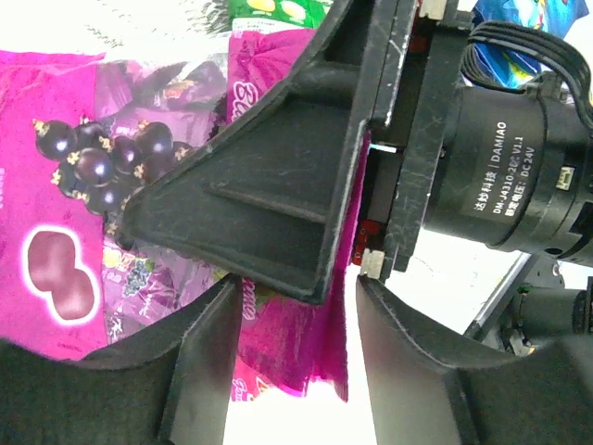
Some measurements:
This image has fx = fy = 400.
[request] So how far away from us is the point at (x=226, y=173) in this picture?
[a] 3.5 cm
[b] 5.4 cm
[c] 8.3 cm
[d] 12.8 cm
[reply] [d]
[request] distance from camera to the point at (x=281, y=25)?
[a] 40.4 cm
[b] 63.3 cm
[c] 25.8 cm
[reply] [c]
[request] Which one's further back, the point at (x=580, y=328) or the point at (x=198, y=317)?
[a] the point at (x=580, y=328)
[b] the point at (x=198, y=317)
[reply] [a]
